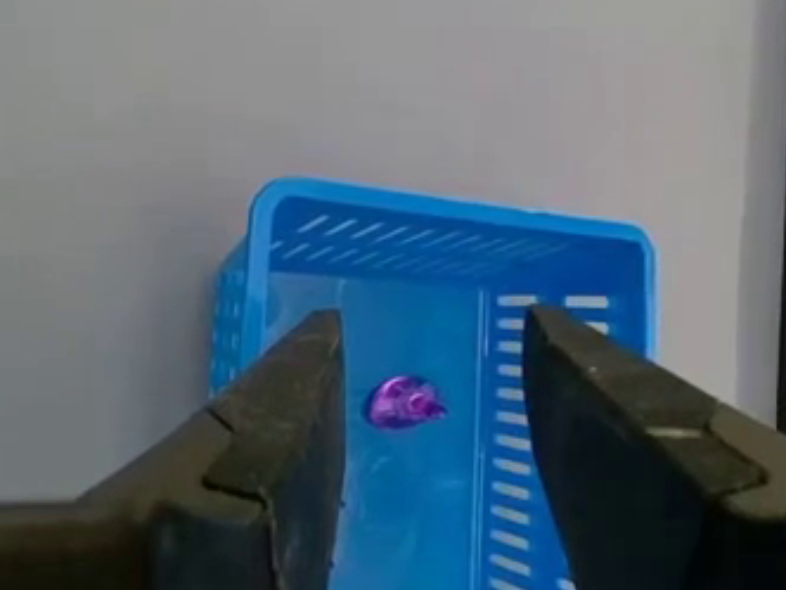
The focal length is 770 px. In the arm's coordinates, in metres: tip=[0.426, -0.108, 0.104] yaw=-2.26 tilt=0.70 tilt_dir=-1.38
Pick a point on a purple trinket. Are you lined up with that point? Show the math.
Purple trinket: at (403, 403)
Where the gripper would land if it went straight down: (211, 350)
Gap right in the image ≈ 0.055 m
Gap up in the image ≈ -0.015 m
Image right, in the arm's axes = (cos(yaw), sin(yaw)) = (cos(-2.26), sin(-2.26)) = (-0.636, -0.772)
Image up, in the arm's axes = (-sin(yaw), cos(yaw)) = (0.772, -0.636)
Move = gap right · image right + gap up · image up = 0.055 · (-0.636, -0.772) + (-0.015) · (0.772, -0.636) = (-0.047, -0.033) m
Goal = tip + move = (0.426, -0.108) + (-0.047, -0.033) = (0.379, -0.141) m
Length of the move = √((-0.047)² + (-0.033)²) = 0.057 m
Lined up (within 0.02 m)? 0.057 ≥ 0.02, so no
